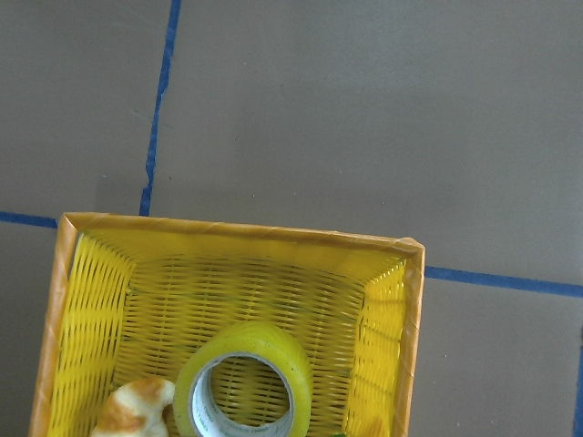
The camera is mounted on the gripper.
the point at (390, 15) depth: 39.1cm
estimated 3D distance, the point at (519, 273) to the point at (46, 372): 39.6cm
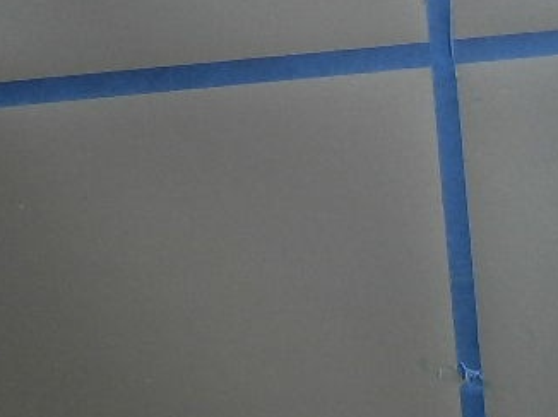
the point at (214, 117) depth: 32.6cm
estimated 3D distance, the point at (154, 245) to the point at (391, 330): 10.3cm
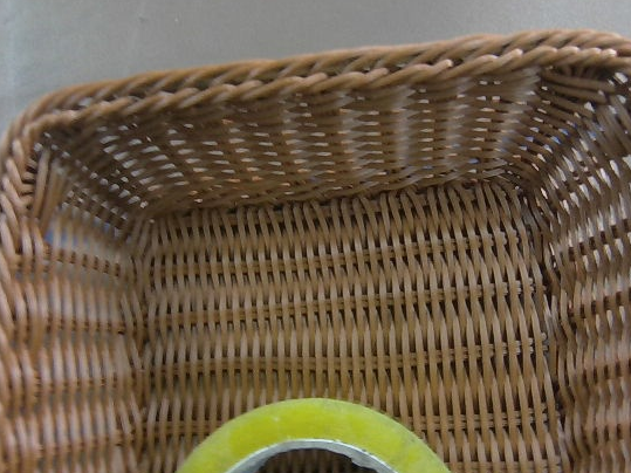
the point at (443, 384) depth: 21.8cm
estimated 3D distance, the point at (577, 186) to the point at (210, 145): 14.3cm
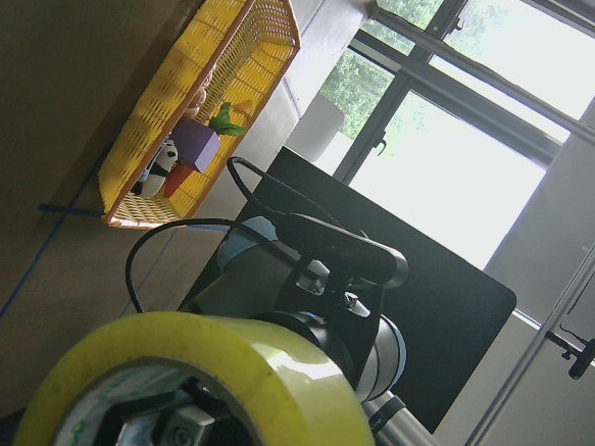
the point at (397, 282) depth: 29.2cm
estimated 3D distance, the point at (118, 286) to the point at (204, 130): 38.9cm
